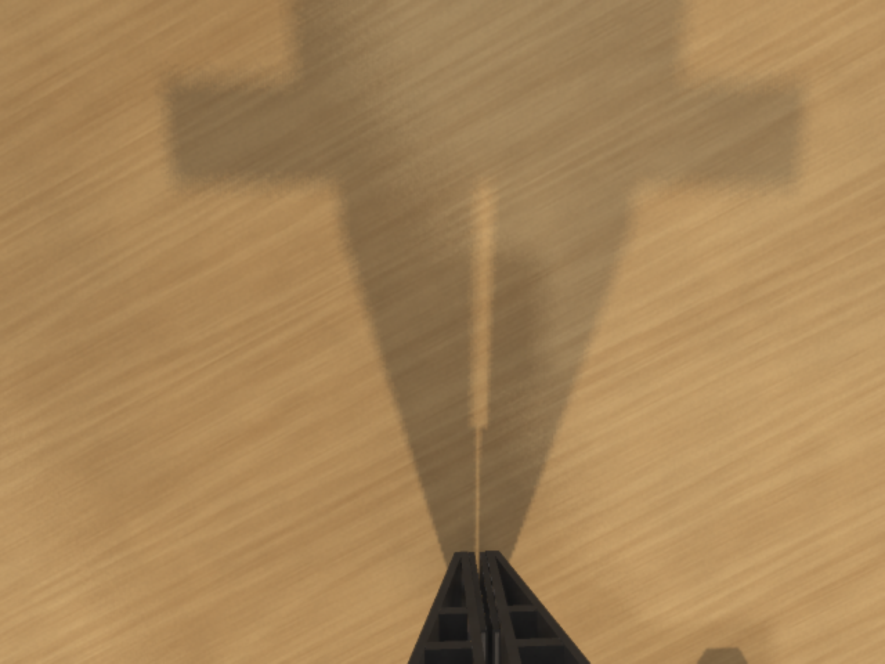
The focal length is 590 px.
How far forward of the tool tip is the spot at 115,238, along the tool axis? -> 0.3 in.
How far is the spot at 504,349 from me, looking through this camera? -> 5.0 in.
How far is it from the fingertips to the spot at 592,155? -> 3.7 in.
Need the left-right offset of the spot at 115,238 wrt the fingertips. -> 3.0 in left.
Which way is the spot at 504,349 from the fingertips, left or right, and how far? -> 0.2 in right.
